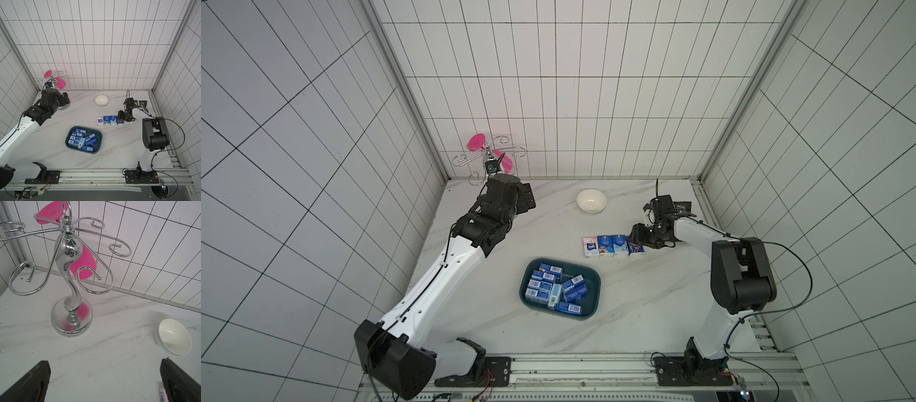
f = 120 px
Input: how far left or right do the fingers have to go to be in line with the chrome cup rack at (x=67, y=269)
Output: left 3 inches
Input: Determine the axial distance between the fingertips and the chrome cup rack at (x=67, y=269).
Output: 8 inches
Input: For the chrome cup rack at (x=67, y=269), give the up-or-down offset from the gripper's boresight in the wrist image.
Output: up 1 inch
